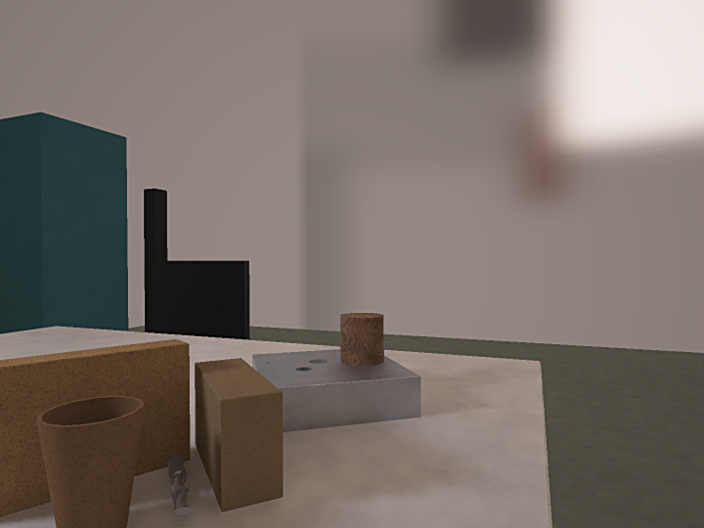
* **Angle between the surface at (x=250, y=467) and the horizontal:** 90°
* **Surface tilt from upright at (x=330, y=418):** 0°
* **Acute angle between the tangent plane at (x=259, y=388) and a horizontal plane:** 0°
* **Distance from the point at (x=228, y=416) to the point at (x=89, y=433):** 8.0 cm
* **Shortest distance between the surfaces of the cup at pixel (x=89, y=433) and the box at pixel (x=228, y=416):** 4.5 cm
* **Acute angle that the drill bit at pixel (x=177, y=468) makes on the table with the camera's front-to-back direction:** 24°
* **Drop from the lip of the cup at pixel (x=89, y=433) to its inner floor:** 6.9 cm
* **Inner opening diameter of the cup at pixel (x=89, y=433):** 5.2 cm
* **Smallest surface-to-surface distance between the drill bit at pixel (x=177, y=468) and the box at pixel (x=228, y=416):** 1.5 cm
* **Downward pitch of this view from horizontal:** 1°
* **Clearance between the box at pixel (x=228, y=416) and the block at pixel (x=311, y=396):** 2.0 cm
